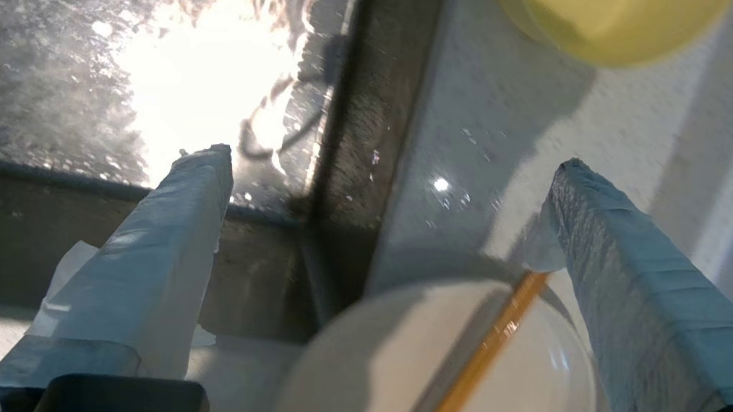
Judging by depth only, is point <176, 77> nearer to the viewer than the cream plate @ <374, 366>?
no
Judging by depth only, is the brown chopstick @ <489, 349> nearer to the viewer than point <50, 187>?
yes
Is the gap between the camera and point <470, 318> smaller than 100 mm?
no
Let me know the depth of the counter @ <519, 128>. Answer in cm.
I'd say 28.0 cm.
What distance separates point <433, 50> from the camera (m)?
Looks like 0.262 m.
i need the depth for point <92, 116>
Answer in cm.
Estimated at 42.4 cm.
